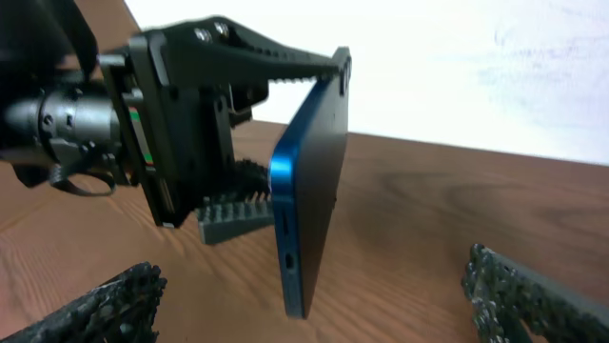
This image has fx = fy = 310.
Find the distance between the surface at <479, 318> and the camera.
8.5 centimetres
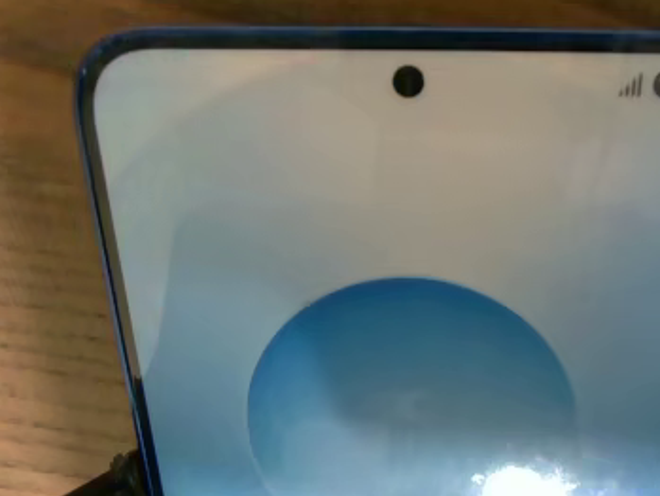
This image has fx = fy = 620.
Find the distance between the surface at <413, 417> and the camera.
7.9 centimetres
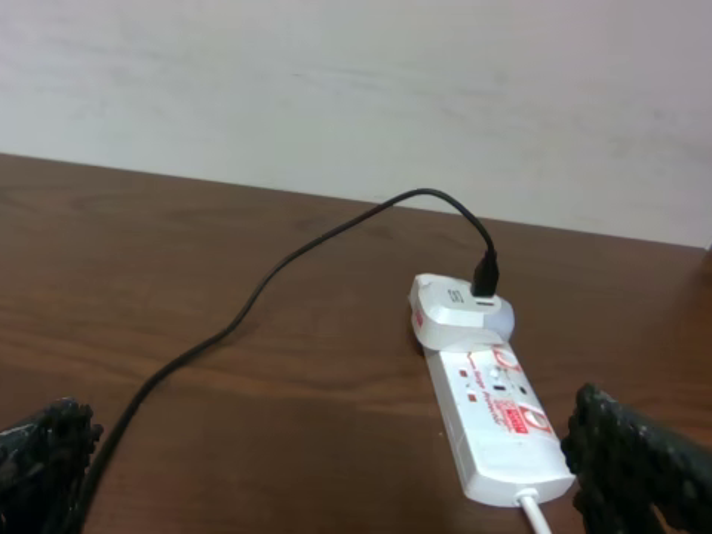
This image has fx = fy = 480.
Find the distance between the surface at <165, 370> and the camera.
32.2 centimetres
